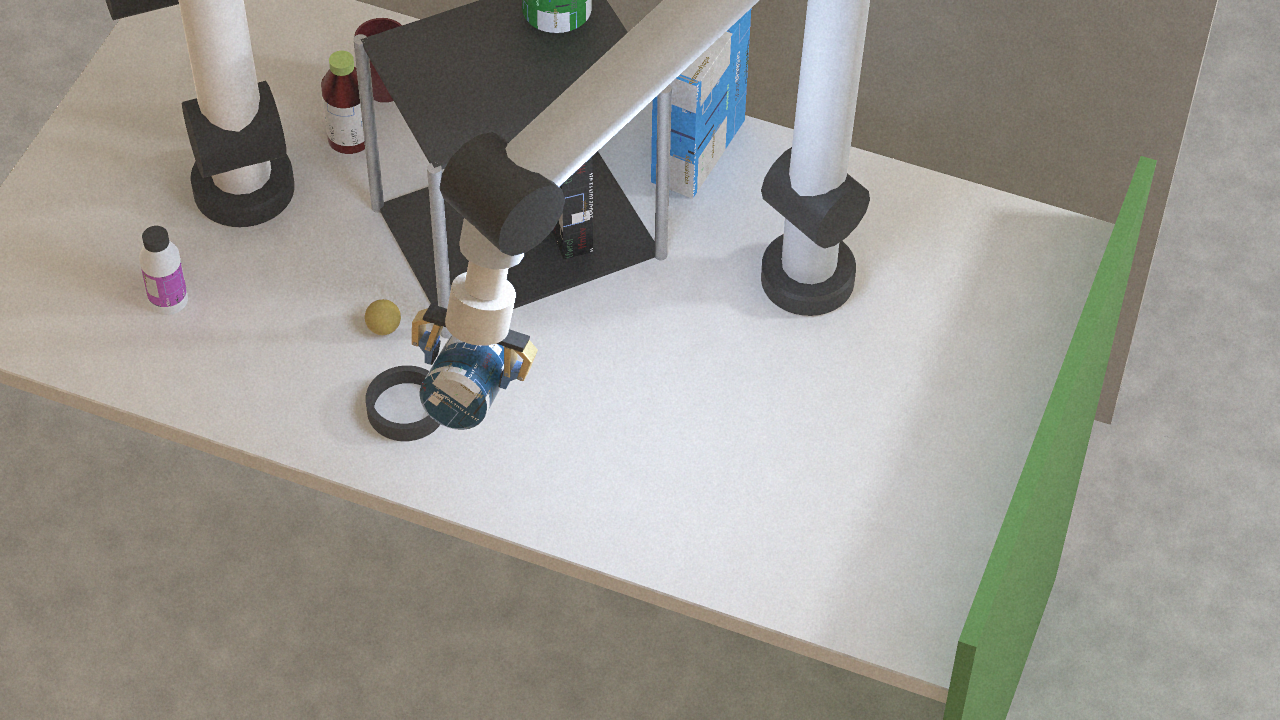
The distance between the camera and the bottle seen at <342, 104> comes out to 3.30 metres.
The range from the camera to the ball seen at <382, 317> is 3.17 metres.
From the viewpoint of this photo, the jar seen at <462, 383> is 2.78 metres away.
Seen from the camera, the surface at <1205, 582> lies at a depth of 3.95 metres.
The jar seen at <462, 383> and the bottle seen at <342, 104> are 0.65 metres apart.
